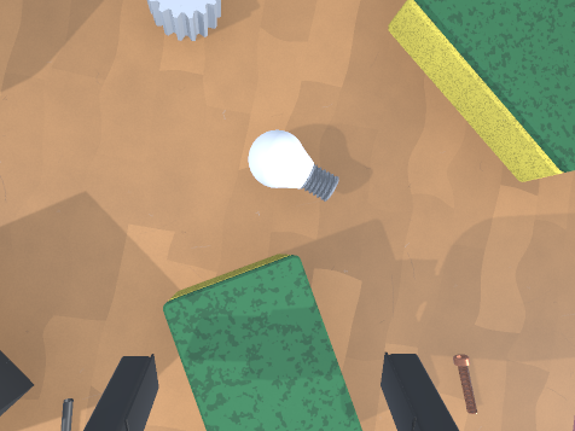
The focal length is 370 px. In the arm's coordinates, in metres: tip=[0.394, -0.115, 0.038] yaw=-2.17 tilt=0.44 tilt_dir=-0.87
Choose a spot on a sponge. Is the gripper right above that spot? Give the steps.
Sponge: at (265, 367)
Spot straight below the gripper: (262, 351)
Error right in the picture ≈ 0.001 m
Error up in the picture ≈ -0.007 m
Picture right, in the arm's axes = (cos(yaw), sin(yaw)) = (cos(-2.17), sin(-2.17)) = (-0.564, -0.826)
Picture up, in the arm's axes = (-sin(yaw), cos(yaw)) = (0.826, -0.564)
Move = error right × picture right + error up × picture up = 0.001 × (-0.564, -0.826) + (-0.007) × (0.826, -0.564) = (-0.006, 0.003) m
Goal = tip + move = (0.394, -0.115) + (-0.006, 0.003) = (0.388, -0.112) m
Distance to move = √((-0.006)² + 0.003²) = 0.007 m
Lined up (within 0.02 m)? 0.007 < 0.02, so yes
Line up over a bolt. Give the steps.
Bolt: at (465, 382)
Spot straight below the gripper: (262, 351)
Error right in the picture ≈ 0.109 m
Error up in the picture ≈ -0.031 m
Picture right, in the arm's axes = (cos(yaw), sin(yaw)) = (cos(-2.17), sin(-2.17)) = (-0.564, -0.826)
Picture up, in the arm's axes = (-sin(yaw), cos(yaw)) = (0.826, -0.564)
Move = error right × picture right + error up × picture up = 0.109 × (-0.564, -0.826) + (-0.031) × (0.826, -0.564) = (-0.087, -0.073) m
Goal = tip + move = (0.394, -0.115) + (-0.087, -0.073) = (0.307, -0.188) m
Distance to move = √((-0.087)² + (-0.073)²) = 0.114 m
Lined up before the move (within 0.02 m)? 0.114 ≥ 0.02, so no
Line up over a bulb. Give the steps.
Bulb: at (288, 166)
Spot straight below the gripper: (262, 351)
Error right in the picture ≈ 0.014 m
Error up in the picture ≈ 0.077 m
Picture right, in the arm's axes = (cos(yaw), sin(yaw)) = (cos(-2.17), sin(-2.17)) = (-0.564, -0.826)
Picture up, in the arm's axes = (-sin(yaw), cos(yaw)) = (0.826, -0.564)
Move = error right × picture right + error up × picture up = 0.014 × (-0.564, -0.826) + 0.077 × (0.826, -0.564) = (0.056, -0.055) m
Goal = tip + move = (0.394, -0.115) + (0.056, -0.055) = (0.450, -0.170) m
Distance to move = √(0.056² + (-0.055)²) = 0.078 m
Lined up before the move (within 0.02 m)? 0.078 ≥ 0.02, so no
